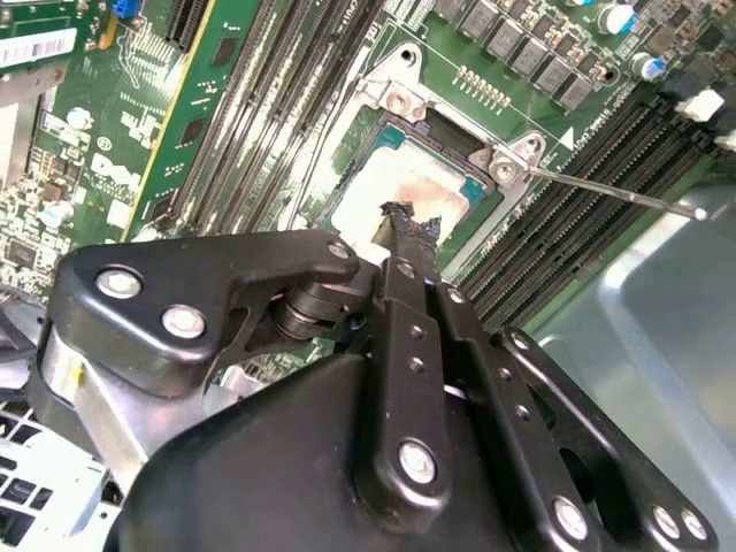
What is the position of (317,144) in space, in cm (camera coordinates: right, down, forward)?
(-1.8, -4.8, 17.0)

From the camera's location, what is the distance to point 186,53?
0.489 ft

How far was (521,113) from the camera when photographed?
0.530 ft

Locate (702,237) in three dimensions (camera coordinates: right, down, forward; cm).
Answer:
(12.4, -1.3, 16.6)

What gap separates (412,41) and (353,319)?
0.314ft

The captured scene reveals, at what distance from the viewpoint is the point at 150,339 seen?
0.06 m

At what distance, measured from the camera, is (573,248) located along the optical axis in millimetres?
189

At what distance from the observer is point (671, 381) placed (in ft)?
0.49

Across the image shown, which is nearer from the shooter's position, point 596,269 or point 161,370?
point 161,370

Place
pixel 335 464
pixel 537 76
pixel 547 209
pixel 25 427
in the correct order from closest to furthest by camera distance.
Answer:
pixel 335 464 → pixel 537 76 → pixel 547 209 → pixel 25 427

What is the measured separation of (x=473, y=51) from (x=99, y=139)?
0.14 m

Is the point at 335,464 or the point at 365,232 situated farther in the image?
the point at 365,232

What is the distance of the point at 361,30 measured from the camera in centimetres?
14.9

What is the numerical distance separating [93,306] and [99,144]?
0.14 m

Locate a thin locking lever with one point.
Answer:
[621, 196]

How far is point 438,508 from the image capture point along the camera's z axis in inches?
2.31

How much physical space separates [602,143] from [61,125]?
0.20 metres

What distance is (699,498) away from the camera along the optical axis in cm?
12.5
